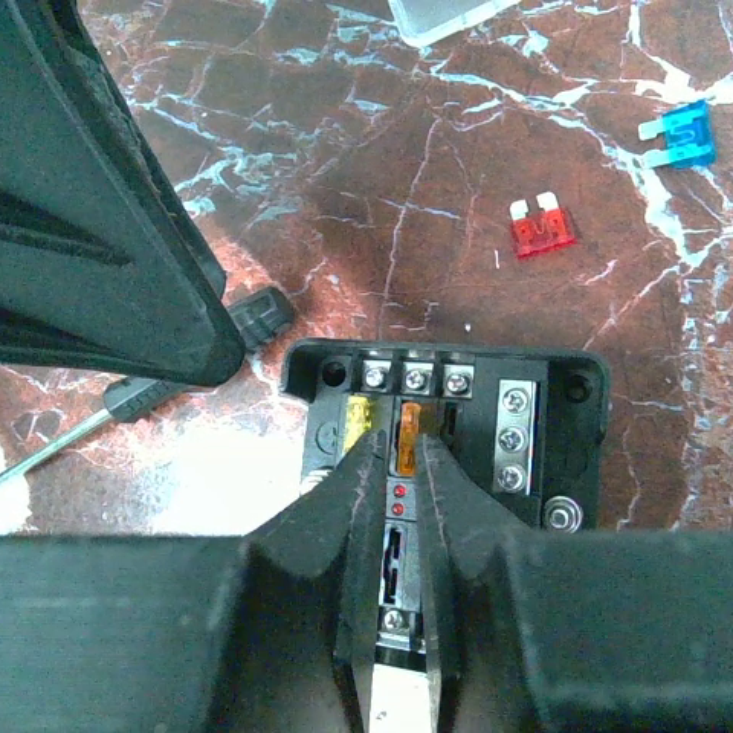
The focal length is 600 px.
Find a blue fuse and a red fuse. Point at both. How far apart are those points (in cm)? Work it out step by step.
Blue fuse: pixel (686, 129), depth ≈ 17.7 cm
Red fuse: pixel (544, 232), depth ≈ 18.4 cm
Gap in the image plane ≈ 5.1 cm
Depth gap = 18.4 - 17.7 = 0.7 cm
Distance = √(gap in the image plane² + depth gap²) = √(5.1² + 0.7²) = 5.1 cm
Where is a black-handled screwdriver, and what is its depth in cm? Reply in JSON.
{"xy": [263, 316], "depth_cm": 18.9}
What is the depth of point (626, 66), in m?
0.19
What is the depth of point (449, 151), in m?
0.20
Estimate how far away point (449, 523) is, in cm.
8.5
